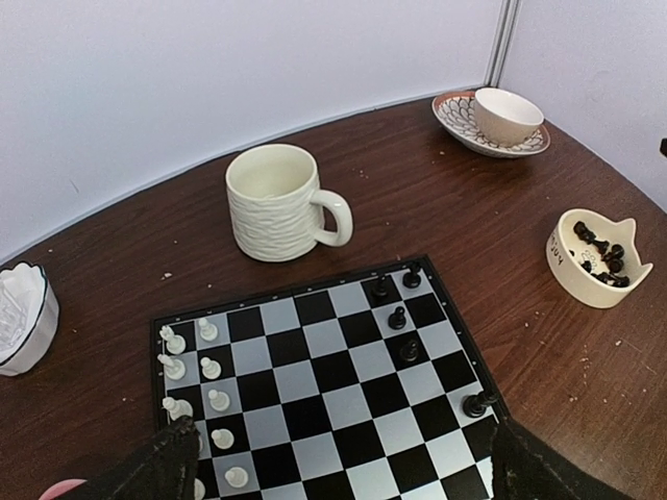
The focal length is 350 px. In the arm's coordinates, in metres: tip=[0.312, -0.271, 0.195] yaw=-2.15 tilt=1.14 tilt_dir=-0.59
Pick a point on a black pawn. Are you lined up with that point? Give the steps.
Black pawn: pixel (475, 405)
Spot straight below the gripper: (339, 483)
Gap right in the image ~ 0.103 m
Gap up in the image ~ 0.054 m
Image right, in the arm's axes = (cos(yaw), sin(yaw)) = (cos(-2.15), sin(-2.15)) = (-0.547, -0.837)
Image up, in the arm's axes = (-sin(yaw), cos(yaw)) = (0.837, -0.547)
Move = gap right * image right + gap up * image up = 0.103 * (-0.547, -0.837) + 0.054 * (0.837, -0.547) = (-0.011, -0.116) m
Target = tip + move = (0.312, -0.271) + (-0.011, -0.116) = (0.301, -0.387) m
Length of the move = sqrt((-0.011)**2 + (-0.116)**2) = 0.117 m
Lined up (within 0.02 m)? 0.117 >= 0.02, so no
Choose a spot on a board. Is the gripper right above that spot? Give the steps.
Board: pixel (331, 417)
Spot straight below the gripper: (339, 483)
Gap right in the image ~ -0.007 m
Gap up in the image ~ 0.053 m
Image right, in the arm's axes = (cos(yaw), sin(yaw)) = (cos(-2.15), sin(-2.15)) = (-0.547, -0.837)
Image up, in the arm's axes = (-sin(yaw), cos(yaw)) = (0.837, -0.547)
Move = gap right * image right + gap up * image up = -0.007 * (-0.547, -0.837) + 0.053 * (0.837, -0.547) = (0.048, -0.023) m
Target = tip + move = (0.312, -0.271) + (0.048, -0.023) = (0.360, -0.294) m
Length of the move = sqrt(0.048**2 + (-0.023)**2) = 0.053 m
Lined up (within 0.02 m)? 0.053 >= 0.02, so no
